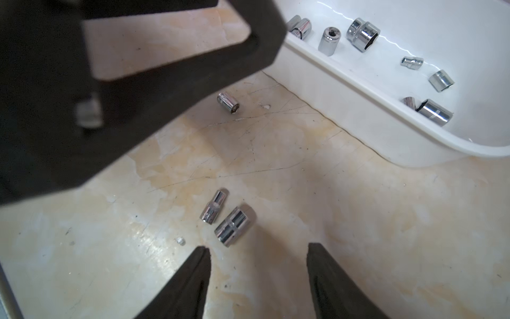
The slim chrome socket at 213,207 sits 65 mm from the gripper's fingertips.
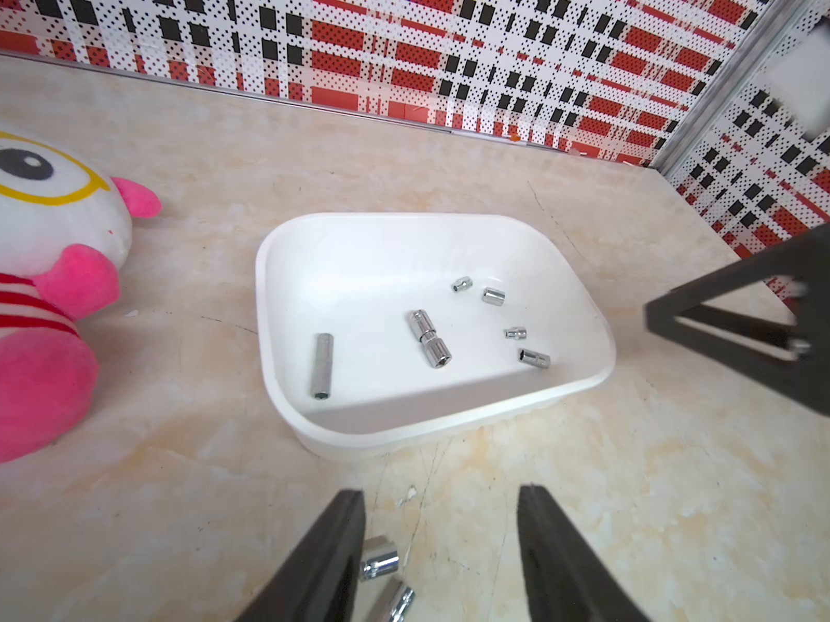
The small socket at 494,296 sits 258 mm from the gripper's fingertips.
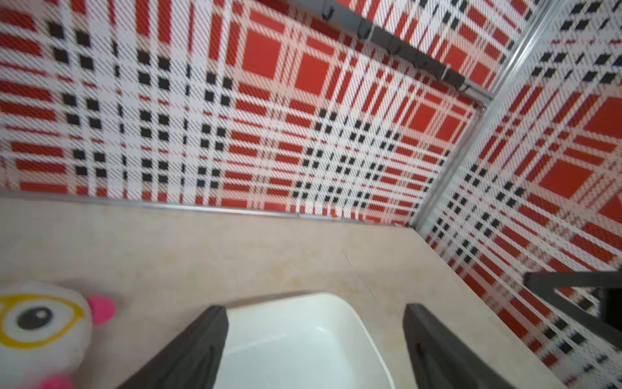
The plush doll sits 271 mm from the gripper's fingertips.
